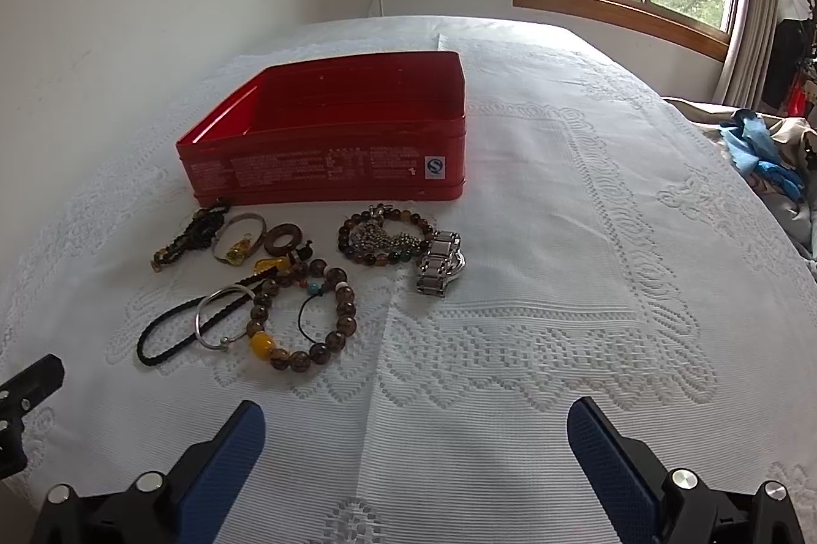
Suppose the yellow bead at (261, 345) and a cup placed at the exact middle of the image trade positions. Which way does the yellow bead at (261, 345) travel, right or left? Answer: right
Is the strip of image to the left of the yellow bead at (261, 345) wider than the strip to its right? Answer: no
